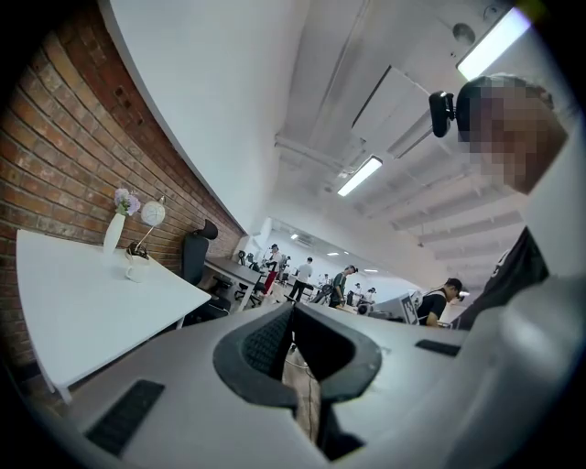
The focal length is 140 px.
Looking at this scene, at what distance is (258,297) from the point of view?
337.5 cm

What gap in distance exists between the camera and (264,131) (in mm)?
1445

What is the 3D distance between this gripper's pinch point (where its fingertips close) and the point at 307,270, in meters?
4.575

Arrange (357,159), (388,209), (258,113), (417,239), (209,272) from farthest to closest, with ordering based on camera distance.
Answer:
(417,239) > (388,209) > (209,272) > (357,159) > (258,113)

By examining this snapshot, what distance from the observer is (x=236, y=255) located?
314.8cm

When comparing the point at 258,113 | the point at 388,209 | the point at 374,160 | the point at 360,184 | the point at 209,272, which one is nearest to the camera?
the point at 258,113

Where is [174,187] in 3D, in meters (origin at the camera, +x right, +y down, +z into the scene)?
(-0.854, -0.346, 0.791)

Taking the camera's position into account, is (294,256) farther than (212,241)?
Yes

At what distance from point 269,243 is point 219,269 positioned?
3165 mm

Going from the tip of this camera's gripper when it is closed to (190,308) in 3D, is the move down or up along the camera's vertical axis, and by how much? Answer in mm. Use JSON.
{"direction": "down", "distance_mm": 279}

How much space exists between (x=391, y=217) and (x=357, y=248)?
1357 millimetres

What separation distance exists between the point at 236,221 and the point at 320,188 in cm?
229.8

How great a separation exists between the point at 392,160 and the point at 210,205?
9.326ft

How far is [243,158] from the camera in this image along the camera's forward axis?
1.346 metres

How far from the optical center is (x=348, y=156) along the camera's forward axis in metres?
2.180

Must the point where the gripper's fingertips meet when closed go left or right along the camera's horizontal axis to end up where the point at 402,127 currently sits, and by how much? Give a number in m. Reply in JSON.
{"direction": "right", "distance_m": 1.161}

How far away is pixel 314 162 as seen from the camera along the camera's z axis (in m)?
2.133

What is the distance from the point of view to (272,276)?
143.63 inches

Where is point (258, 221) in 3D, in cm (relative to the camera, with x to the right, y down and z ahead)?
(-89.4, -36.5, 356.3)

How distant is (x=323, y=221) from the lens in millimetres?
3777

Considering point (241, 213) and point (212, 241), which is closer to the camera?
point (212, 241)

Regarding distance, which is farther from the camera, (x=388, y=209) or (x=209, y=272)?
(x=388, y=209)

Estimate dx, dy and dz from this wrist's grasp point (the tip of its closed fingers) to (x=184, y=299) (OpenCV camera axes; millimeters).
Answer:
(-537, 260, 429)

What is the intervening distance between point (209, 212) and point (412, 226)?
4846 mm

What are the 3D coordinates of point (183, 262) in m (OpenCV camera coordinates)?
(-0.950, 0.239, 1.012)

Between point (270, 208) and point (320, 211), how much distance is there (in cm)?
136.8

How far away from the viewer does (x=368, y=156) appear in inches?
65.92
